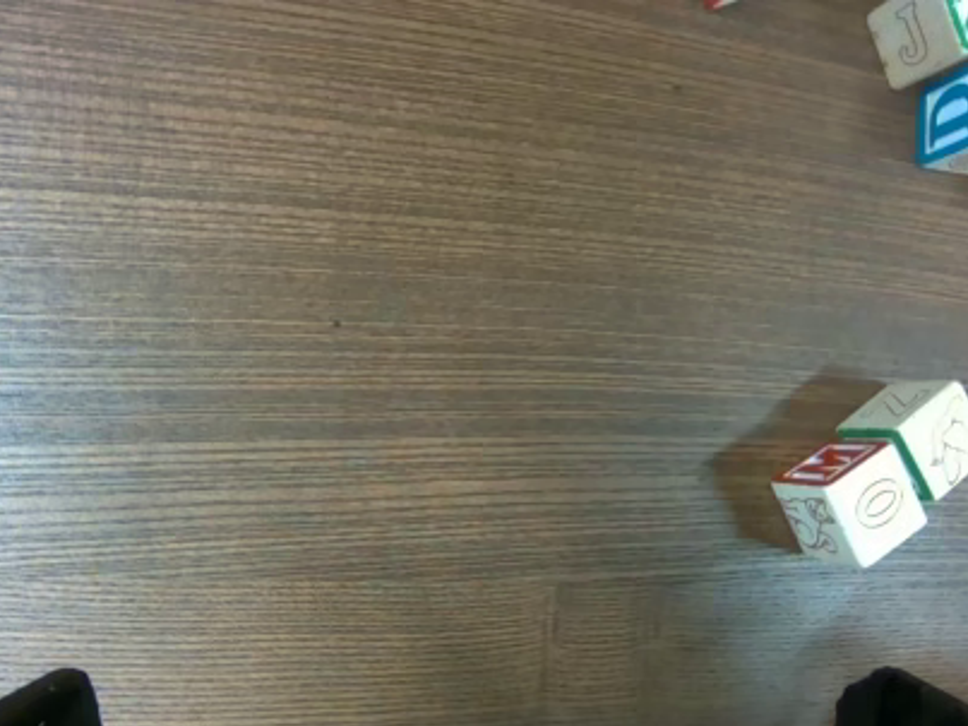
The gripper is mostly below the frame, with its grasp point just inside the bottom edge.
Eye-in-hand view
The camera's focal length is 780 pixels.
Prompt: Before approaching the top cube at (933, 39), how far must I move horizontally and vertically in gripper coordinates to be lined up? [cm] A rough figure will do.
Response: Right 15 cm, then up 8 cm.

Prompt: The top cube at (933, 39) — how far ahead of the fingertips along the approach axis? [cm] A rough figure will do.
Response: Roughly 22 cm.

